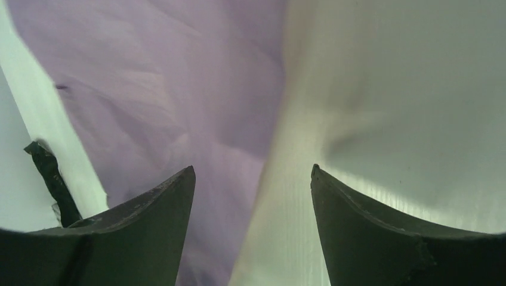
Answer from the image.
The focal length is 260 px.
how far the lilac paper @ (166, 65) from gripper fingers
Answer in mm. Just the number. 126
